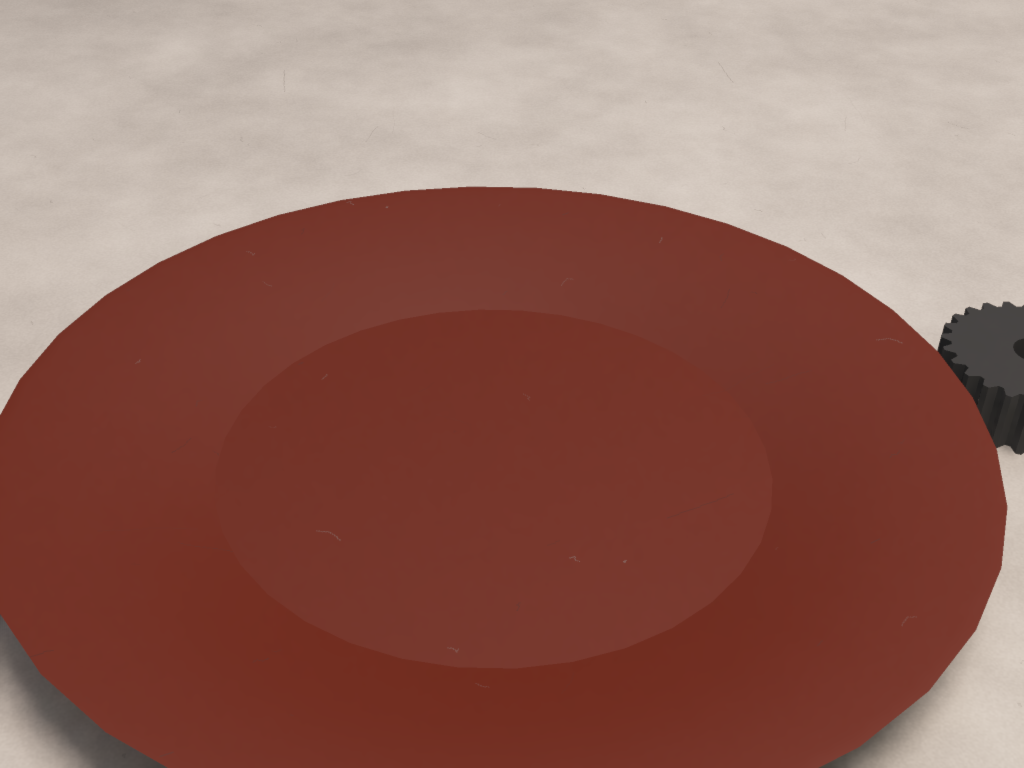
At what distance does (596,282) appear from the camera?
1.258 ft

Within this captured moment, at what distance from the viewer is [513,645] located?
0.273 m

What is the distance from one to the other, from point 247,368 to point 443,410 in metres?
0.056

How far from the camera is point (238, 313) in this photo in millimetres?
363

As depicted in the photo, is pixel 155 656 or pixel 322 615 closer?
pixel 155 656

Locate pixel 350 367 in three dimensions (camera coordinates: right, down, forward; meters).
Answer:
(-0.044, -0.005, 0.354)

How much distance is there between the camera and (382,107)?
50.4 cm

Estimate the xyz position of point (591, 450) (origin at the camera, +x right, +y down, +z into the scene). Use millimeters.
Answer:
(20, 17, 326)

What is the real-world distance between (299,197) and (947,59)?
291 mm

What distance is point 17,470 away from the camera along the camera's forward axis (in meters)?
0.297

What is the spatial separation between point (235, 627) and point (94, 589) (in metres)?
0.031

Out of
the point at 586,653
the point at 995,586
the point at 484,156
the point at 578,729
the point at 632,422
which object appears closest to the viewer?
the point at 578,729

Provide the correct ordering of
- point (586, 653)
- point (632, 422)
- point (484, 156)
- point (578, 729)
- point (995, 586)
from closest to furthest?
1. point (578, 729)
2. point (586, 653)
3. point (995, 586)
4. point (632, 422)
5. point (484, 156)

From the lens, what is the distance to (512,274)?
0.387 meters

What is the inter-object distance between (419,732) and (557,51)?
37.4cm

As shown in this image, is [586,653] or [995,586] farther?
[995,586]

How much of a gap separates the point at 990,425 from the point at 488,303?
14.3 centimetres

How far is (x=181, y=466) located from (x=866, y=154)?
28.6cm

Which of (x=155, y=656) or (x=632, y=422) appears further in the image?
(x=632, y=422)

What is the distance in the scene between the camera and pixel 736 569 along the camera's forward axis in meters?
0.292

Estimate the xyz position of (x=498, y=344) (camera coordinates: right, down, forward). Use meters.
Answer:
(-0.004, -0.011, 0.364)

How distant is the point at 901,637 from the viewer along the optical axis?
10.25 inches

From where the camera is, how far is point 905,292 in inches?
15.67
